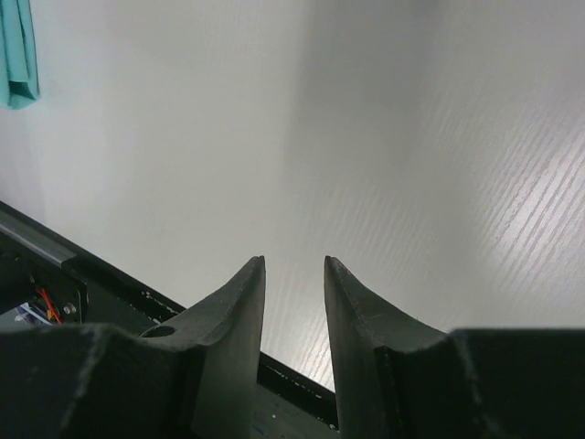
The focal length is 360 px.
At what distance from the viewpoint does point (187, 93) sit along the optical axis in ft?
0.920

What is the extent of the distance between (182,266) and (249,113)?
16.7cm

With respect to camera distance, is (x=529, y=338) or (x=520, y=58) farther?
(x=520, y=58)

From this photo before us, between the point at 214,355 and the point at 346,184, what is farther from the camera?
the point at 346,184

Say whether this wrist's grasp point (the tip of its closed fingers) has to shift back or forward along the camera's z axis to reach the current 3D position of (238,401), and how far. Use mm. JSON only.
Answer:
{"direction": "back", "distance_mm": 69}

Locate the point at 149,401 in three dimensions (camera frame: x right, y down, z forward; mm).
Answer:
(-17, 22, 42)

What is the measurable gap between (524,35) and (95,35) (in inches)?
12.55

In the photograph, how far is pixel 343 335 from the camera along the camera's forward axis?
85mm

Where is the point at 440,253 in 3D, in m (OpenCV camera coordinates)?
(0.096, 0.023, 0.236)

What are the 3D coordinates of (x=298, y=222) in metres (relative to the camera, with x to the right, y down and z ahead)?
(0.002, 0.003, 0.275)

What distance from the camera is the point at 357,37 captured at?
8.46 inches

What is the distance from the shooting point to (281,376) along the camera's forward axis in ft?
1.121

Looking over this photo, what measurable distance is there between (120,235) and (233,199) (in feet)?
0.516

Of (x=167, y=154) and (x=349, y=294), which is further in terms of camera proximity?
(x=167, y=154)

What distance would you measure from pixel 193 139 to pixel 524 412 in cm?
29.3

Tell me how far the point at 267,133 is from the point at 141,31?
0.134 meters

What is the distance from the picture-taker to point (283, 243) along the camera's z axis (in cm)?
28.7

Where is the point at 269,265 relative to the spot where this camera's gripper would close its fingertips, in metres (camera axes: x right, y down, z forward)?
(-0.021, 0.022, 0.151)

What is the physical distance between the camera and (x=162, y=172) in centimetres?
31.8

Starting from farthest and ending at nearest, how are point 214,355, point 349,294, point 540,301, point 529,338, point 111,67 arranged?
point 111,67 → point 540,301 → point 349,294 → point 214,355 → point 529,338

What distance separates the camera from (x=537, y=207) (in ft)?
0.669

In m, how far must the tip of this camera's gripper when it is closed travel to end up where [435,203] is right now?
0.122

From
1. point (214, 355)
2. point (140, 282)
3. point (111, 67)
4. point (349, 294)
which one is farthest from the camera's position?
point (140, 282)

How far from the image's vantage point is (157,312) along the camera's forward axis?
0.383m

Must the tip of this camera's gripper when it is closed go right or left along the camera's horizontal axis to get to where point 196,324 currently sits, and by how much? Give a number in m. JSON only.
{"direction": "left", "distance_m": 0.020}

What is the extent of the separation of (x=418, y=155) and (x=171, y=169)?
0.675 ft

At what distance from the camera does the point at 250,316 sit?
0.100 meters
